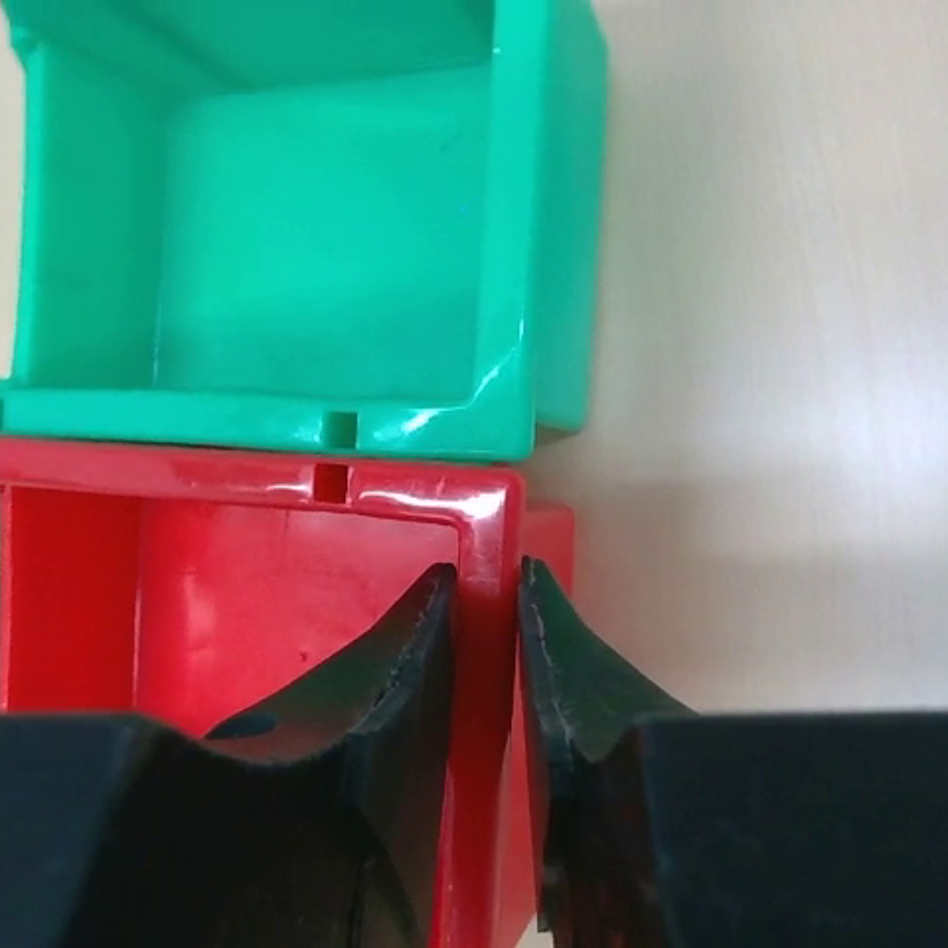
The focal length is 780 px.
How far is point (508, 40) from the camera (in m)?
0.150
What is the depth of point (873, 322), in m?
0.188
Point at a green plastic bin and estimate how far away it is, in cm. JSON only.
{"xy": [311, 216], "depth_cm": 23.2}
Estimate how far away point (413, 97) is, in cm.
22.0
